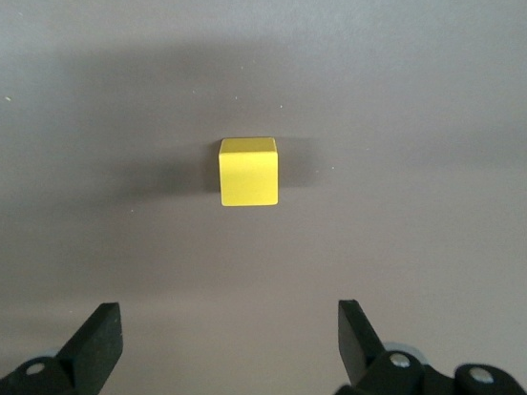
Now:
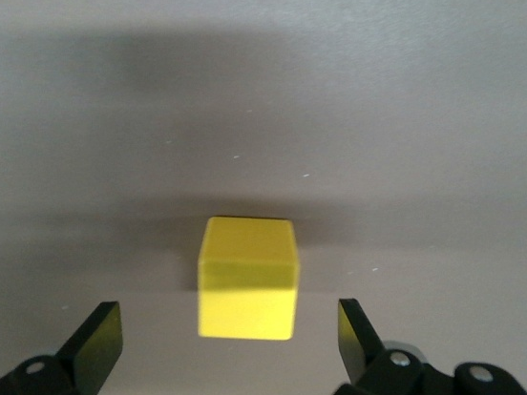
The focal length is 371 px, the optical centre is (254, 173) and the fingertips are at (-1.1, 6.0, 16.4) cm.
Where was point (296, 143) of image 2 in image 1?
[273, 86]
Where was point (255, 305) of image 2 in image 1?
[254, 181]
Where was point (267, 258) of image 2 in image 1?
[258, 151]
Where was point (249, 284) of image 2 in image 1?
[249, 167]
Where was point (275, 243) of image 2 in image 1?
[263, 144]
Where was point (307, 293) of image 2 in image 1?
[286, 187]
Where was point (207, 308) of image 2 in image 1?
[226, 186]
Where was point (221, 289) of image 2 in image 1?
[233, 172]
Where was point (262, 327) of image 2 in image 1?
[259, 196]
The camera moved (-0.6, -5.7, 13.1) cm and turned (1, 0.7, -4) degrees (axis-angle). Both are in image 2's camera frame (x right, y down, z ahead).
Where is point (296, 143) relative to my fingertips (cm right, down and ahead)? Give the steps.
Match in image 1: (273, 86)
Lens distortion: small
With the camera's turn undone = (273, 86) rotated by (-1, -0.7, 4) degrees = (274, 94)
Parallax in y = 94 - 143 = -49 px
Pixels from centre = 94 - 173 = -79 px
Depth = (focal length · move down - pixels from centre · move ahead) / parallax = (371 · (-5.7) - (-79) · 13.1) / (-49) = (-2114.7 - (-1034.9)) / (-49) = -1079.8 / (-49) = 22.0 cm
Right of the camera = (x - centre x) · depth / focal length = (296 - 254) · 22.0 / 371 = 2.5 cm
Down from the camera = (y - centre y) · depth / focal length = (143 - 173) · 22.0 / 371 = -1.8 cm
Offset = (right, down, depth) - fingertips = (2.5, -1.8, 22.0) - (-1.1, 6.0, 16.4) = (3.6, -7.8, 5.6) cm
Between the fingers? no
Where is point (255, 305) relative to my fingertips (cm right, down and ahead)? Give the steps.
Match in image 1: (254, 181)
Lens distortion: small
With the camera's turn undone = (254, 181) rotated by (-1, -0.7, 4) degrees = (249, 187)
Parallax in y = 187 - 305 = -118 px
Pixels from centre = 187 - 173 = 14 px
Depth = (focal length · move down - pixels from centre · move ahead) / parallax = (371 · (-5.7) - 14 · 13.1) / (-118) = (-2114.7 - 183.4) / (-118) = -2298.1 / (-118) = 19.5 cm
Right of the camera = (x - centre x) · depth / focal length = (255 - 254) · 19.5 / 371 = 0.1 cm
Down from the camera = (y - centre y) · depth / focal length = (305 - 173) · 19.5 / 371 = 6.9 cm
Offset = (right, down, depth) - fingertips = (0.1, 6.9, 19.5) - (-1.1, 6.0, 16.4) = (1.2, 0.9, 3.1) cm
Between the fingers? no
